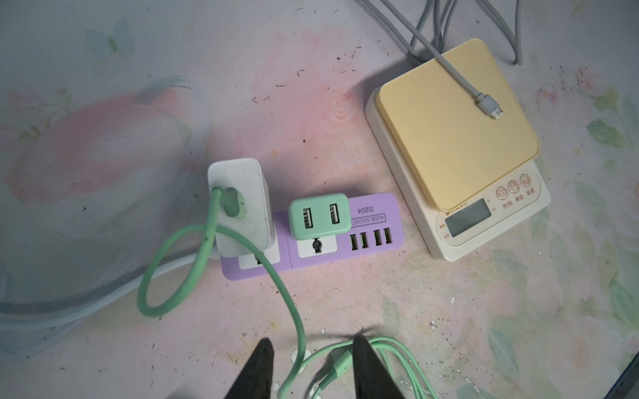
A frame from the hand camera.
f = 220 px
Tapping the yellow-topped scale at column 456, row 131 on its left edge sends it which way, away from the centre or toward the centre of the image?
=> away from the centre
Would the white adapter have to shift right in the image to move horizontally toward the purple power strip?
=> yes
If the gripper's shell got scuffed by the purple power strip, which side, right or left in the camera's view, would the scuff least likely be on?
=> left
